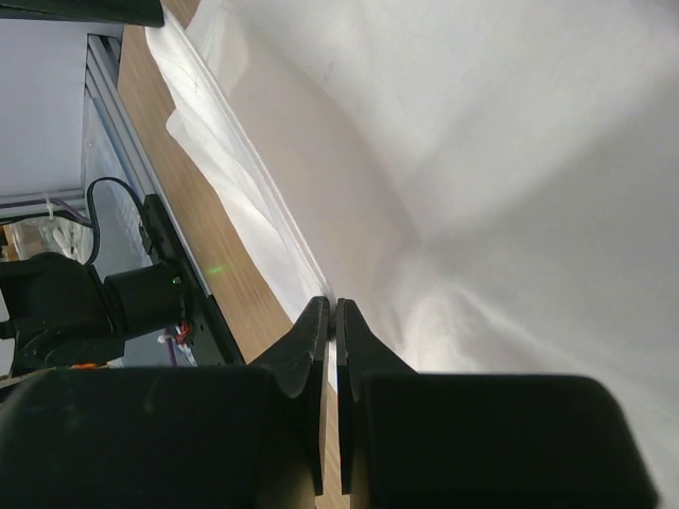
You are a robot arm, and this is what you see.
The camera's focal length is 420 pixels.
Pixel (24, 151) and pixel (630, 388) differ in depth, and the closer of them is pixel (630, 388).
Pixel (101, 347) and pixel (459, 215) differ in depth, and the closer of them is pixel (459, 215).
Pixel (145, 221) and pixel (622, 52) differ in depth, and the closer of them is pixel (622, 52).
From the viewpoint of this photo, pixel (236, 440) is 1.2 in away.
